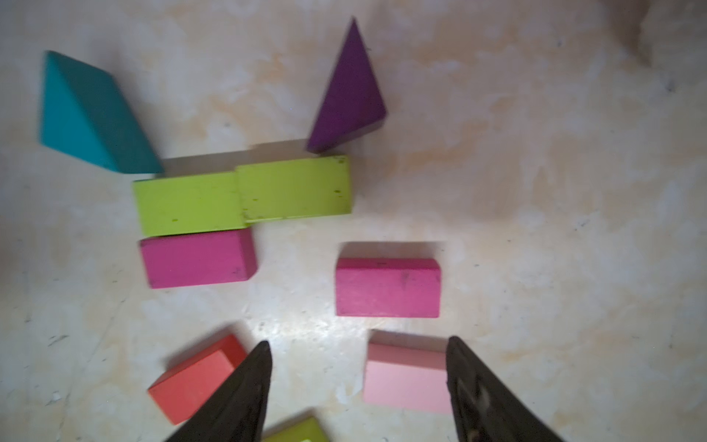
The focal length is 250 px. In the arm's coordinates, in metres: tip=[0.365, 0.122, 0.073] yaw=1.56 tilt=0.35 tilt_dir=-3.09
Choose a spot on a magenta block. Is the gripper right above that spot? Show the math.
Magenta block: pixel (381, 287)
Where the gripper would land: (358, 302)
Offset right in the image ≈ 0.013 m
Offset up in the image ≈ 0.009 m
Image right, in the arm's axes = (cos(yaw), sin(yaw)) = (cos(1.56), sin(1.56)) = (0.011, 1.000)
Image up, in the arm's axes = (-sin(yaw), cos(yaw)) = (-1.000, 0.011)
Move = offset right × image right + offset up × image up = 0.013 × (0.011, 1.000) + 0.009 × (-1.000, 0.011) = (-0.009, 0.013) m
Target = tip + move = (0.365, 0.122) + (-0.009, 0.013) = (0.356, 0.135) m
Length of the move = √((-0.009)² + 0.013²) = 0.016 m
Lined up (within 0.02 m)? 0.016 < 0.02, so yes
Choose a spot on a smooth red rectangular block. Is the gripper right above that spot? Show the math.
Smooth red rectangular block: pixel (182, 389)
Where the gripper would land: (358, 302)
Offset right in the image ≈ -0.111 m
Offset up in the image ≈ -0.058 m
Image right, in the arm's axes = (cos(yaw), sin(yaw)) = (cos(1.56), sin(1.56)) = (0.011, 1.000)
Image up, in the arm's axes = (-sin(yaw), cos(yaw)) = (-1.000, 0.011)
Move = offset right × image right + offset up × image up = -0.111 × (0.011, 1.000) + (-0.058) × (-1.000, 0.011) = (0.057, -0.112) m
Target = tip + move = (0.365, 0.122) + (0.057, -0.112) = (0.422, 0.010) m
Length of the move = √(0.057² + (-0.112)²) = 0.126 m
Lined up (within 0.02 m)? 0.126 ≥ 0.02, so no
